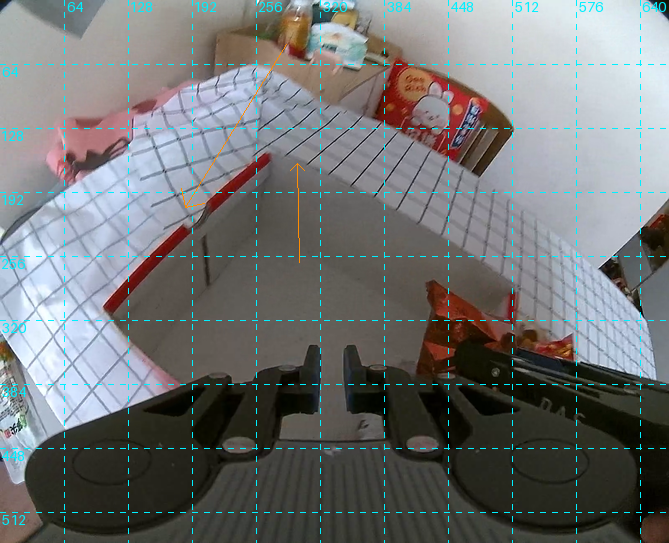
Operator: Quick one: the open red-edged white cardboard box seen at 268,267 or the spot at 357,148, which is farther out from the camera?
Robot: The spot at 357,148
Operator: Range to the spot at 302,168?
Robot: 28.2cm
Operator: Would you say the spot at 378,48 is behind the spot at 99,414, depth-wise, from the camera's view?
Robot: Yes
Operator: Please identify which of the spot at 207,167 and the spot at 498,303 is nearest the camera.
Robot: The spot at 498,303
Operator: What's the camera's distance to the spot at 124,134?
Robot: 40.3cm
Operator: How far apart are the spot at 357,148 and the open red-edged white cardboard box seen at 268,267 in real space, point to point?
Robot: 30.0cm
